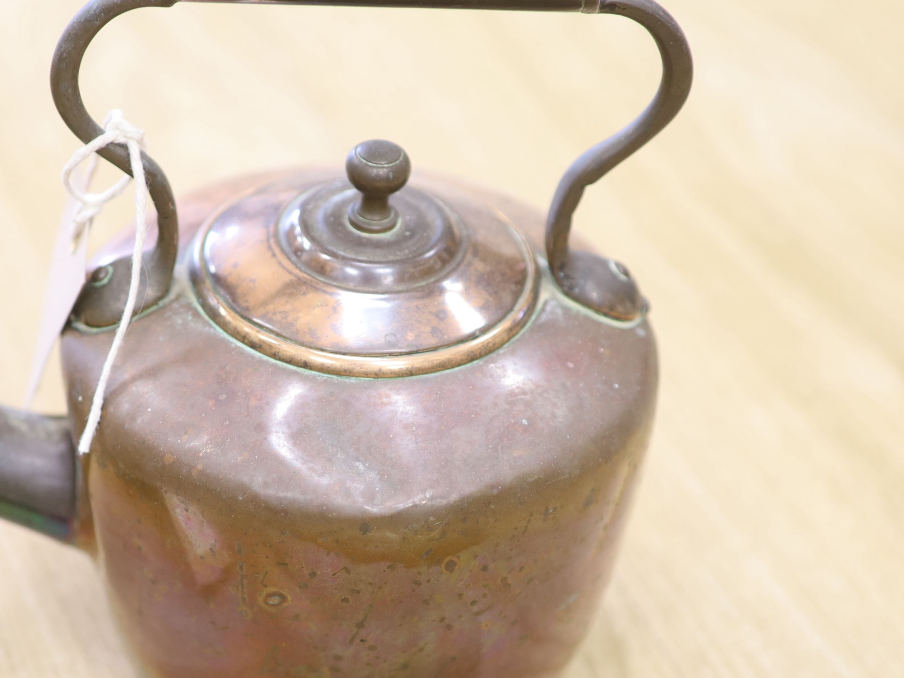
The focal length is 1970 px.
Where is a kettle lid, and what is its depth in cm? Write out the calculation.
Position in the image: (364, 271)
Edges: (191, 261), (533, 281)
Size in pixels = sqrt((533 - 191)^2 + (281 - 261)^2) = 343 px
Real size ≈ 11.1 cm
Distance = focal length * real size / size in pixels = 1970 * 11.1 / 343 = 63.8 cm
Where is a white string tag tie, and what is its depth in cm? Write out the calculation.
Position in the image: (78, 243)
Edges: (78, 453), (116, 109)
Size in pixels = sqrt((116 - 78)^2 + (453 - 109)^2) = 346 px
Real size ≈ 11.8 cm
Distance = focal length * real size / size in pixels = 1970 * 11.8 / 346 = 67.2 cm
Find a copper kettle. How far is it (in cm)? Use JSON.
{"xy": [326, 376], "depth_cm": 62.0}
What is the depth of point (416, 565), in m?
0.612
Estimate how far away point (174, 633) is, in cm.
66.5
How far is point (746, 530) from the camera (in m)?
0.816
